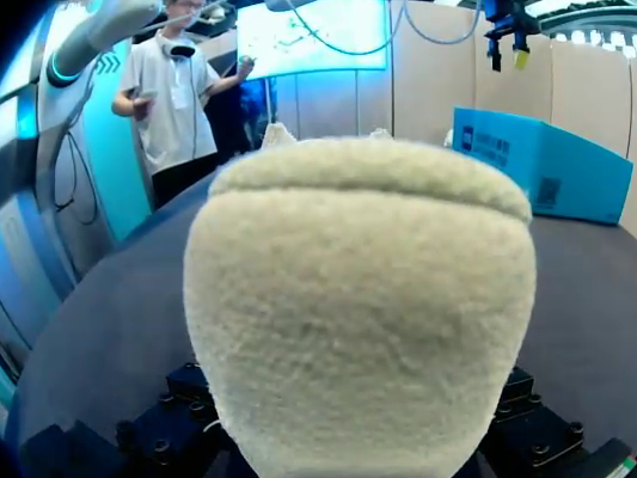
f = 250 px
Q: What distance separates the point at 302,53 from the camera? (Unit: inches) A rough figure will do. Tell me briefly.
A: The camera is separated from the point at 302,53 by 55 in.
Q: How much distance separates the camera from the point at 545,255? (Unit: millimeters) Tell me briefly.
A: The z-distance from the camera to the point at 545,255 is 187 mm.
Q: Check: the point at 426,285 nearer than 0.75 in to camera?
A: no
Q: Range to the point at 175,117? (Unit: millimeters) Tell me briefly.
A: The point at 175,117 appears at a camera distance of 903 mm.
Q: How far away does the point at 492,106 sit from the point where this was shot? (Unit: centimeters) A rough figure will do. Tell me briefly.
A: The distance from the camera to the point at 492,106 is 141 cm.
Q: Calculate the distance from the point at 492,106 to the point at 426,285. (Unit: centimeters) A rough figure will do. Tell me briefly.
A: The point at 492,106 and the point at 426,285 sit about 217 cm from each other.
